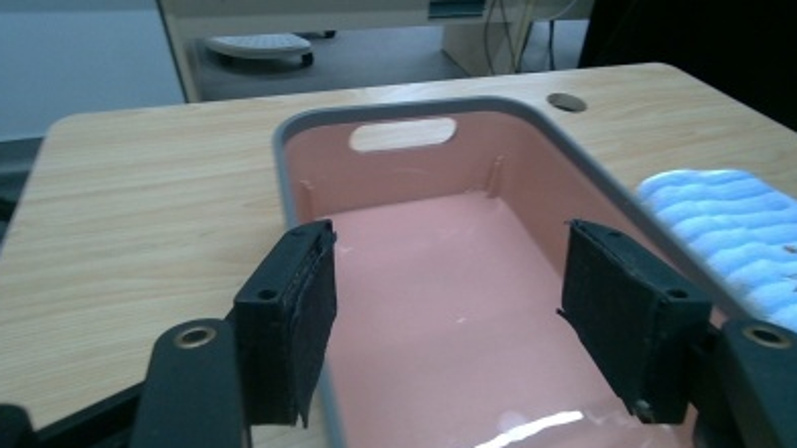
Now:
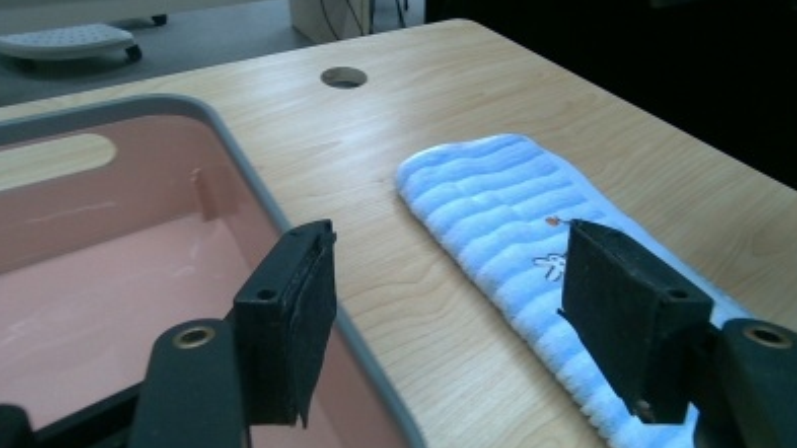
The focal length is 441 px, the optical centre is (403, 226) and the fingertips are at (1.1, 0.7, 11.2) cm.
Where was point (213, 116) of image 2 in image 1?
[546, 117]
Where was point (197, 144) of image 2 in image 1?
[513, 138]
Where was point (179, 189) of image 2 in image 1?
[479, 169]
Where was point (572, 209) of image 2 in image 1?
out of view
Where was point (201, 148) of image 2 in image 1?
[515, 141]
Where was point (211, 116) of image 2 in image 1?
[544, 117]
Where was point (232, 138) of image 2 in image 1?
[569, 136]
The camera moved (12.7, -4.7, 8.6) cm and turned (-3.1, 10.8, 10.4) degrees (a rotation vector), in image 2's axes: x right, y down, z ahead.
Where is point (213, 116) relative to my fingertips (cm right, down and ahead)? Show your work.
In image 1: (546, 117)
Lens distortion: small
With the camera's turn undone = (546, 117) rotated by (3.1, -10.8, -10.4) degrees = (437, 80)
Shift in x = 437 - 213 = 224 px
Pixels from centre = 437 - 403 = 34 px
Depth = (focal length · move right - pixels from centre · move ahead) / shift = (441 · 12.7 - 34 · 8.6) / 224 = (5600.7 - 292.4) / 224 = 5308.3 / 224 = 23.7 cm
Right of the camera = (x - centre x) · depth / focal length = (213 - 403) · 23.7 / 441 = -10.2 cm
Down from the camera = (y - centre y) · depth / focal length = (116 - 226) · 23.7 / 441 = -5.9 cm
From the fingertips = (right, down, depth) - fingertips = (-10.2, -5.9, 23.7) - (1.1, 0.7, 11.2) = (-11.3, -6.6, 12.5) cm
Is that point where the fingertips would close? no
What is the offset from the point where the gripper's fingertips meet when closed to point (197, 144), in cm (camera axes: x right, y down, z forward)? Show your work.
In image 1: (513, 138)
Lens distortion: small
With the camera's turn undone = (513, 138) rotated by (3.1, -10.8, -10.4) degrees = (410, 105)
Shift in x = 410 - 197 = 213 px
Pixels from centre = 410 - 403 = 7 px
Depth = (focal length · move right - pixels from centre · move ahead) / shift = (441 · 12.7 - 7 · 8.6) / 213 = (5600.7 - 60.2) / 213 = 5540.5 / 213 = 26.0 cm
Right of the camera = (x - centre x) · depth / focal length = (197 - 403) · 26.0 / 441 = -12.1 cm
Down from the camera = (y - centre y) · depth / focal length = (144 - 226) · 26.0 / 441 = -4.8 cm
From the fingertips = (right, down, depth) - fingertips = (-12.1, -4.8, 26.0) - (1.1, 0.7, 11.2) = (-13.2, -5.5, 14.8) cm
Is that point where the fingertips would close? no
